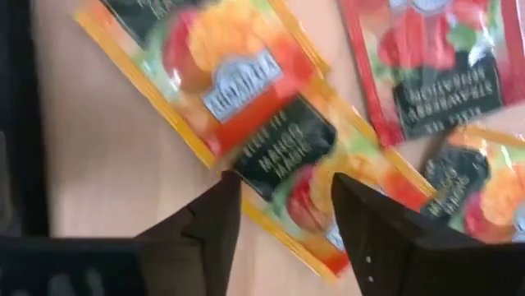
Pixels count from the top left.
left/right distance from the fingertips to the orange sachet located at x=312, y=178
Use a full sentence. The horizontal offset in the image from the tool tip to the orange sachet located at x=312, y=178 is 1.1 cm right.
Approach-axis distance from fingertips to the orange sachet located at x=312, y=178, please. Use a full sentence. Along the tool axis, the orange sachet located at x=312, y=178 sits beyond the tool tip by 0.6 cm.
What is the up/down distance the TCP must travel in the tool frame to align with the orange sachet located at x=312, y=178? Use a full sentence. Seen from the wrist camera, the orange sachet located at x=312, y=178 sits off the gripper axis vertically, at 0.3 cm up.
